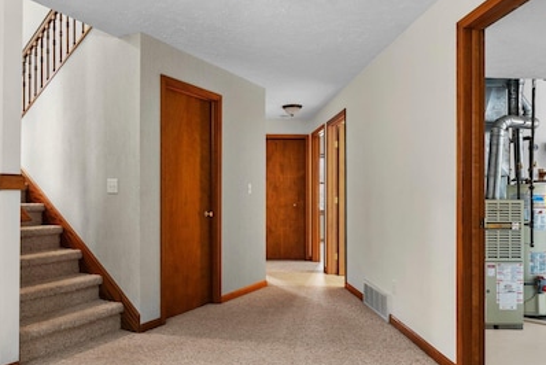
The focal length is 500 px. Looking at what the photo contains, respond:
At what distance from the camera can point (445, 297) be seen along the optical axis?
3211mm

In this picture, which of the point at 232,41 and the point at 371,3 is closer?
the point at 371,3

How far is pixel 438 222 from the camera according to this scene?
3.32 metres

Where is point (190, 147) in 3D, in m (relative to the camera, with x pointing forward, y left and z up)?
(4.67, 0.78, 0.33)

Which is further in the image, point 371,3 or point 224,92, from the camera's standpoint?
point 224,92

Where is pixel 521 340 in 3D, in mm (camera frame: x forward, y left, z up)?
(4002, -1930, -1238)

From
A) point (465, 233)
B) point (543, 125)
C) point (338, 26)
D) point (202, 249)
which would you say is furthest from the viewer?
point (543, 125)

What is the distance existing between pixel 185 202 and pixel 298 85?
7.03 feet

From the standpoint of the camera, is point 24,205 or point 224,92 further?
point 224,92

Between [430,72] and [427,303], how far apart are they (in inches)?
61.9

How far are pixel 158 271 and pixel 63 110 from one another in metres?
1.71

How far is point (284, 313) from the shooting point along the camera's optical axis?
4.58 meters

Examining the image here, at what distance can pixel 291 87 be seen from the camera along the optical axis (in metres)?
5.96

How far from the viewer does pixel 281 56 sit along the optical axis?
15.3 feet

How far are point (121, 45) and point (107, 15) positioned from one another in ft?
1.68

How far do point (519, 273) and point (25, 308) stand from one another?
12.9ft

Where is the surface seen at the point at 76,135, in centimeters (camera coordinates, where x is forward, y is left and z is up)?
(430, 172, 41)

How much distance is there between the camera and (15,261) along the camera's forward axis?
2878mm

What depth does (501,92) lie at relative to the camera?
5158 mm

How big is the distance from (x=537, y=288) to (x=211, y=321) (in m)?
3.01

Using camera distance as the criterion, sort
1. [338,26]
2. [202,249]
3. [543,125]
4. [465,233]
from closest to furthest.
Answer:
[465,233] < [338,26] < [202,249] < [543,125]

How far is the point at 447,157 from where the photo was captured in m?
3.17

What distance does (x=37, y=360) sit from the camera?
3073 mm
